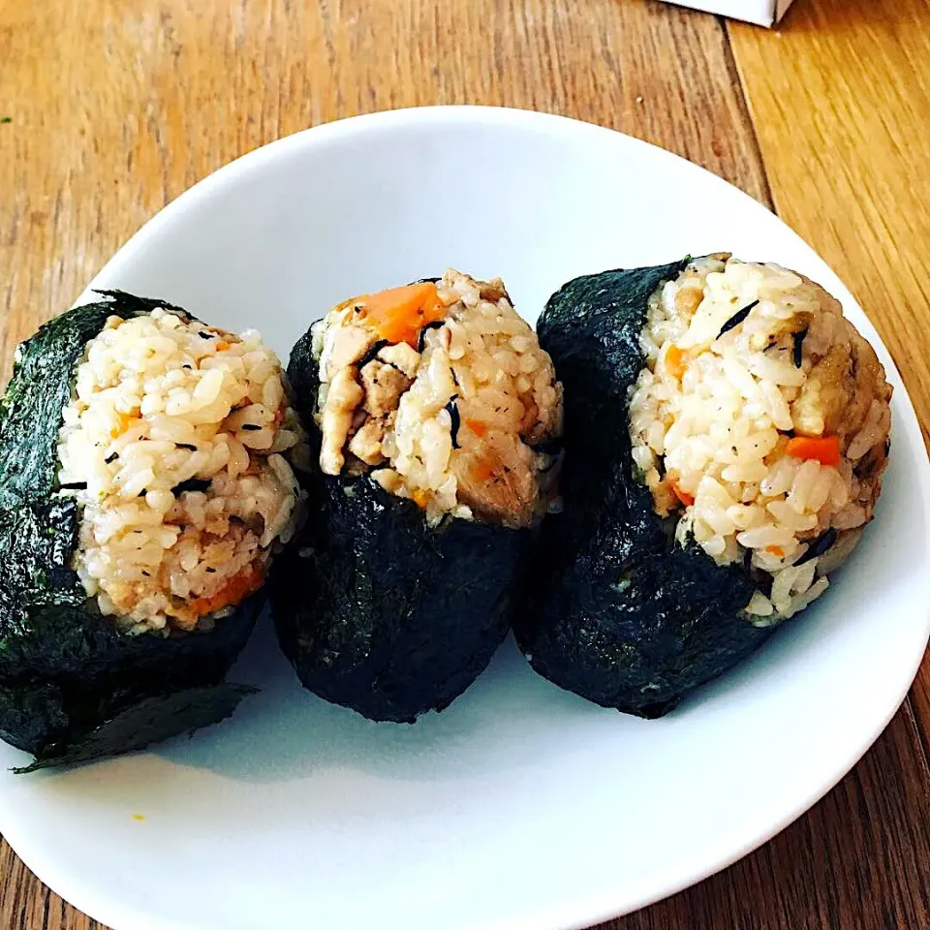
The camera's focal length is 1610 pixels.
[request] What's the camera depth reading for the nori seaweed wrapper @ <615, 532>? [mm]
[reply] Approximately 298 mm.
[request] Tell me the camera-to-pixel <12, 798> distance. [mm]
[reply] Pixel <12, 798> sits about 294 mm away.
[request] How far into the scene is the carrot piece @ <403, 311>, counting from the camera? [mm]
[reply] Approximately 292 mm.
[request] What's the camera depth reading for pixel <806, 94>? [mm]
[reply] 433 mm.
